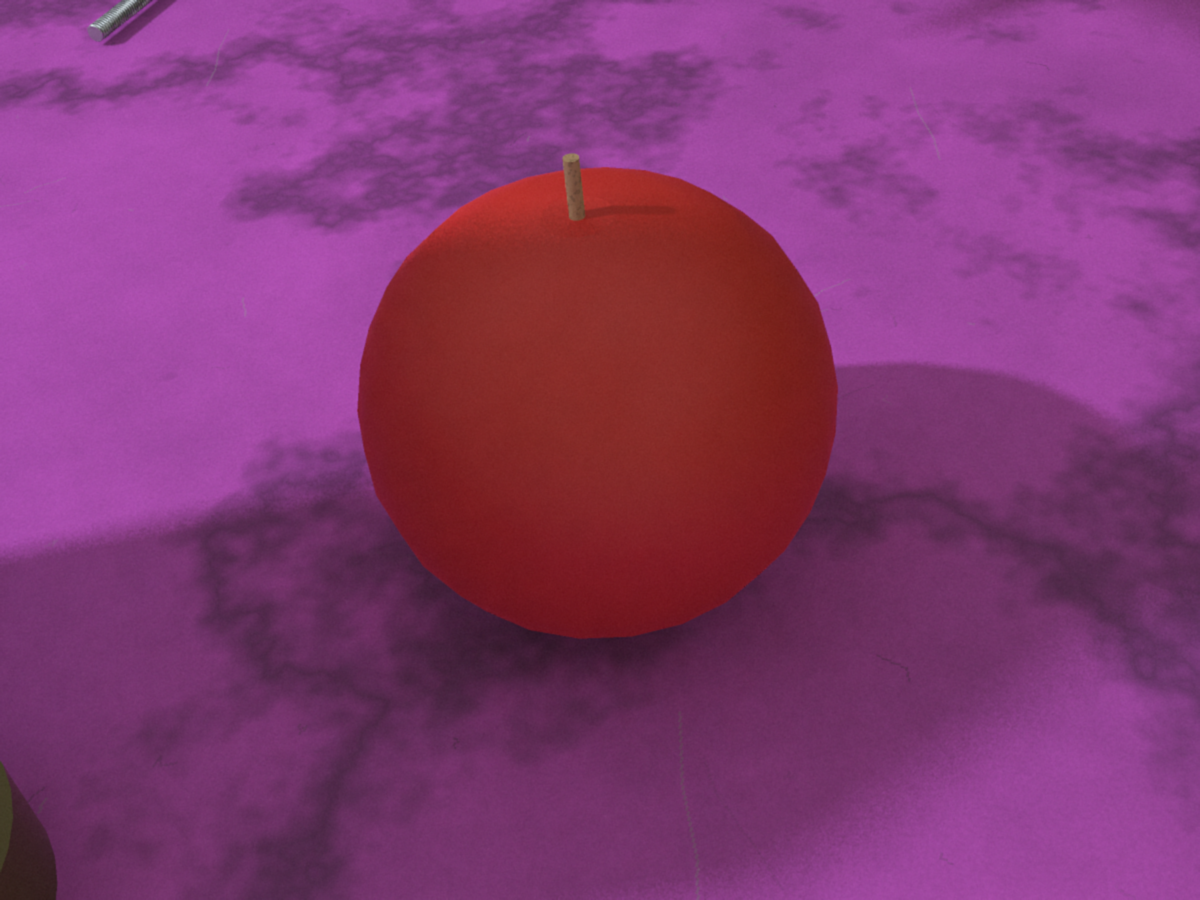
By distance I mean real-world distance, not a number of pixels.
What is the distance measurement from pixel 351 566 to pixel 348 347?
7.0 cm

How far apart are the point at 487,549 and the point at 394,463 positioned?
21 millimetres

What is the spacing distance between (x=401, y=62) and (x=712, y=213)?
0.765 ft

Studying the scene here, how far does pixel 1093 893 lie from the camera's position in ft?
0.658

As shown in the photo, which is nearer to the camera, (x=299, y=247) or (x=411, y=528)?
(x=411, y=528)

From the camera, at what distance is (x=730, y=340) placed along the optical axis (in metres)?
0.201

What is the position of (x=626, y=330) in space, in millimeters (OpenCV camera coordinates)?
(4, -17, 196)

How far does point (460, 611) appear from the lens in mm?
252

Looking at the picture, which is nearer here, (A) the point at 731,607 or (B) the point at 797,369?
(B) the point at 797,369

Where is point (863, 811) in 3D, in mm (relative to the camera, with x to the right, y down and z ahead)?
(41, 57, 214)

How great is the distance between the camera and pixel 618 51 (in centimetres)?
41.2

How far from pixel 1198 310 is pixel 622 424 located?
0.548 feet

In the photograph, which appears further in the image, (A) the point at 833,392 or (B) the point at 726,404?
(A) the point at 833,392

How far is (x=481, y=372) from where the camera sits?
0.199 metres

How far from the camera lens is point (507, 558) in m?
0.206

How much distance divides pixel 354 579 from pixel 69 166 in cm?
19.6

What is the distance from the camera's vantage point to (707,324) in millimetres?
199

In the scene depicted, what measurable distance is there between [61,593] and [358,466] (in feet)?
0.205

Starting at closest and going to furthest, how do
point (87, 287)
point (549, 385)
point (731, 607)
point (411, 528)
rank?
point (549, 385) < point (411, 528) < point (731, 607) < point (87, 287)

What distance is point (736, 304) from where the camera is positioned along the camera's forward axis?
20.3 cm

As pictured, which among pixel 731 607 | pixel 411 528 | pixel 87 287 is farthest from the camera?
pixel 87 287

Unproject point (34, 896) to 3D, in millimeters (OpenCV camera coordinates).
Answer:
(-86, 68, 206)

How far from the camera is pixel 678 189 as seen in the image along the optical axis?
0.219m
